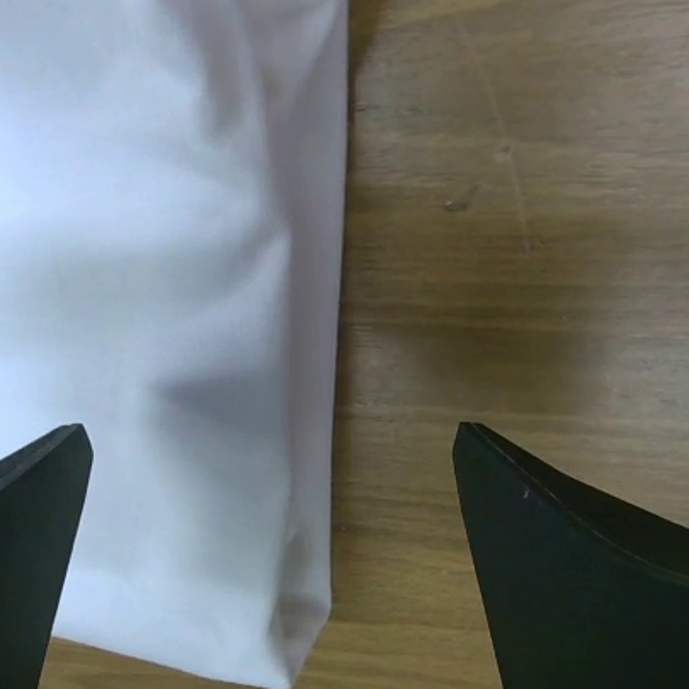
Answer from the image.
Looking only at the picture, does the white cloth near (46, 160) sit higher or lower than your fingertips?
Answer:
Higher
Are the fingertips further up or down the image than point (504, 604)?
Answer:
Up
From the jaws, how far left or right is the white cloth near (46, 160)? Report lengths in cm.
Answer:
5.3 left
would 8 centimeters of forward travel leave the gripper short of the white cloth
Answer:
No
